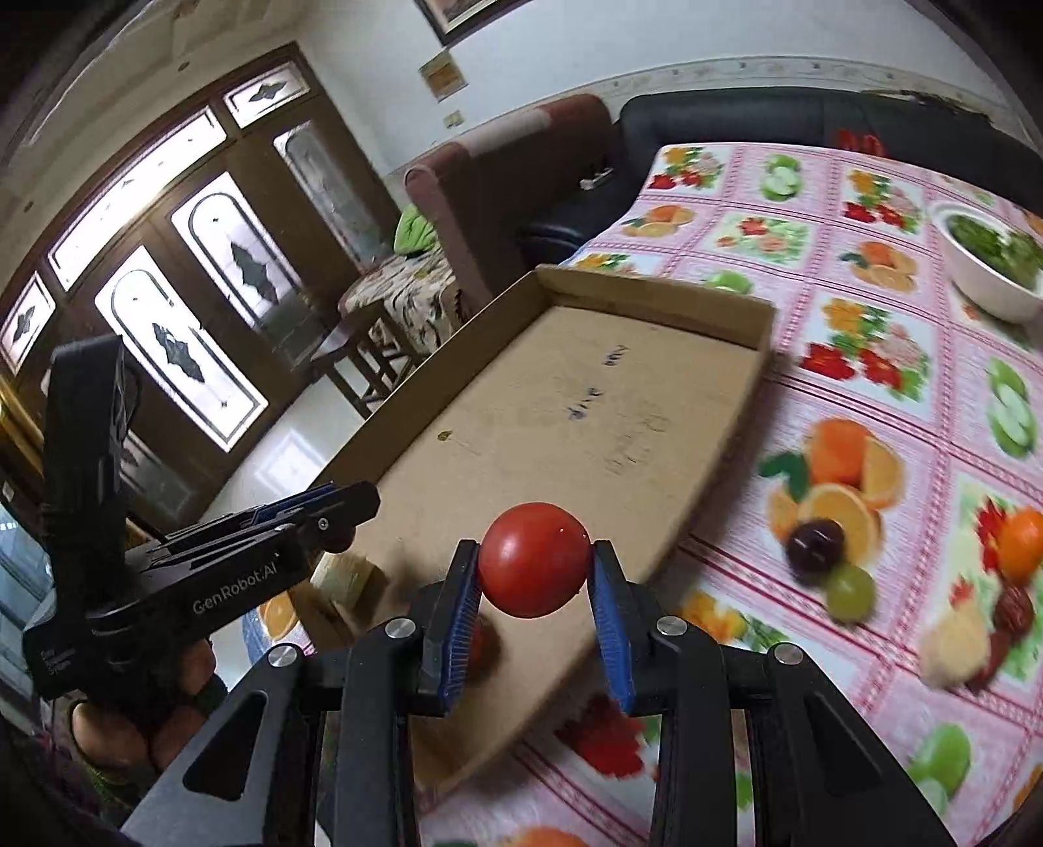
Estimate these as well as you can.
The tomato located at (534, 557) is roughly 0.031m across.
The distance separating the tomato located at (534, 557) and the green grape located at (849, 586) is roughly 0.129m.
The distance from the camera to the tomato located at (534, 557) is 0.103m.
